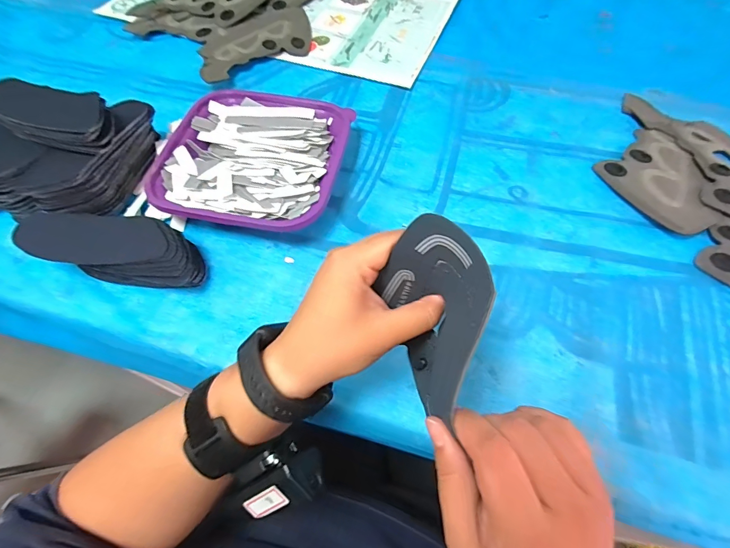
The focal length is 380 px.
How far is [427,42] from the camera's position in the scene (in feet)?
1.88

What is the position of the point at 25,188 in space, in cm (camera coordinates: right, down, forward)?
(-33.3, -8.4, 37.3)

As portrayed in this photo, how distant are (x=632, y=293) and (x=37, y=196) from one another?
575 millimetres

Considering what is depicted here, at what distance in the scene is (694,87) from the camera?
53.3 cm

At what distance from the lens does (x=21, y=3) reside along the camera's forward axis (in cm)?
70.1

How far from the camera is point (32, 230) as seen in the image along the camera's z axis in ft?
1.14

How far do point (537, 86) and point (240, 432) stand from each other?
1.816ft

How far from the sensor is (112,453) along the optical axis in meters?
0.26

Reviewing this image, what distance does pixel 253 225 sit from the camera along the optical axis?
1.238ft

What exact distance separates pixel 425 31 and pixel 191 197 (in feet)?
1.50

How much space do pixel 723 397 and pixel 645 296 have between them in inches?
3.83

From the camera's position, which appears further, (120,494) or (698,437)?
(698,437)

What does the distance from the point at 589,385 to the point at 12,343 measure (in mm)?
1447

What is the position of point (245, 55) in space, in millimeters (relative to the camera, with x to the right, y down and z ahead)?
(-174, -319, 556)

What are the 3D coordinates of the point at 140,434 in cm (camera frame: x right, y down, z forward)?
(-15.4, 10.9, 26.0)

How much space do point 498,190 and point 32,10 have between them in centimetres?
88.7

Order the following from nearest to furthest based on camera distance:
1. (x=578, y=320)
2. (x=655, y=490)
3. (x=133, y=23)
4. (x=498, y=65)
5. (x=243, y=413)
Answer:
1. (x=243, y=413)
2. (x=655, y=490)
3. (x=578, y=320)
4. (x=498, y=65)
5. (x=133, y=23)

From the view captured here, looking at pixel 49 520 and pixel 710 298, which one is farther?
pixel 710 298

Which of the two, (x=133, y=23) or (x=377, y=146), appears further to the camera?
(x=133, y=23)

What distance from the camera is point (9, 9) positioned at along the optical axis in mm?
692

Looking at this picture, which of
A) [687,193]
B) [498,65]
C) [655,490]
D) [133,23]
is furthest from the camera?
[133,23]

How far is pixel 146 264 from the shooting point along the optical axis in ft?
1.09

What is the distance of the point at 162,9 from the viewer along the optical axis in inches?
25.00
